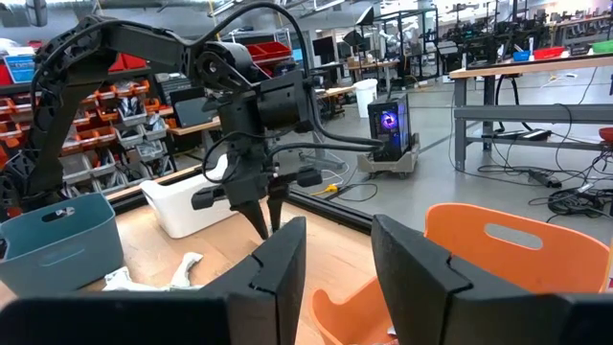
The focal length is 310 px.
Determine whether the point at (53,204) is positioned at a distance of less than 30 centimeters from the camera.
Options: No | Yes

No

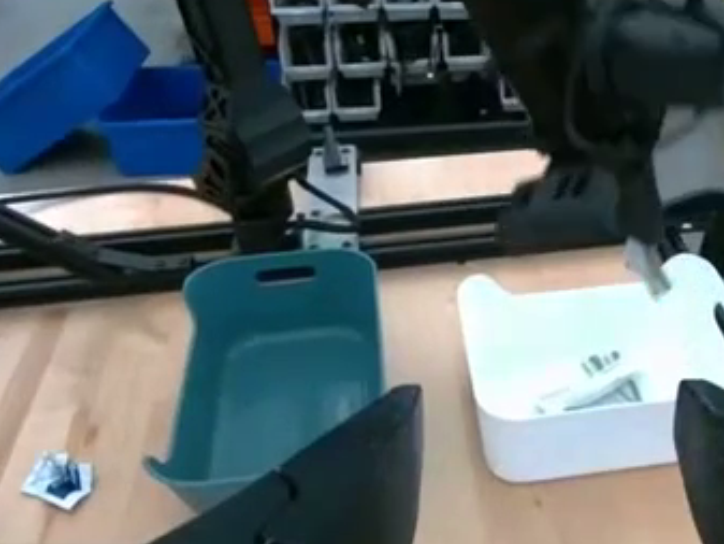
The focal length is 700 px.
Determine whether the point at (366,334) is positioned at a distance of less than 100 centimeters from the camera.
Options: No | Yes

Yes

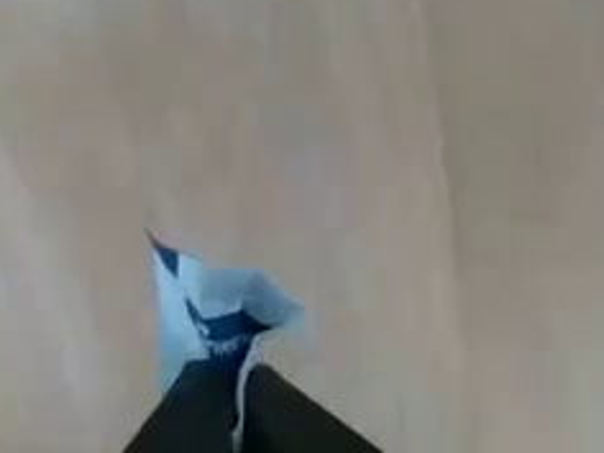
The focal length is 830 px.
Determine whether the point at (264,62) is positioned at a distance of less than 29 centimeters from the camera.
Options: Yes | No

Yes

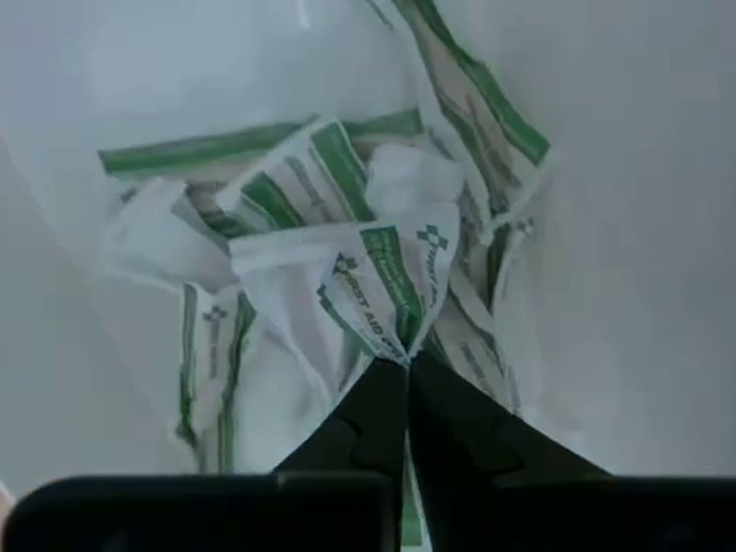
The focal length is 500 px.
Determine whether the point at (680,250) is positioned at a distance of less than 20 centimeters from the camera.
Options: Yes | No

Yes

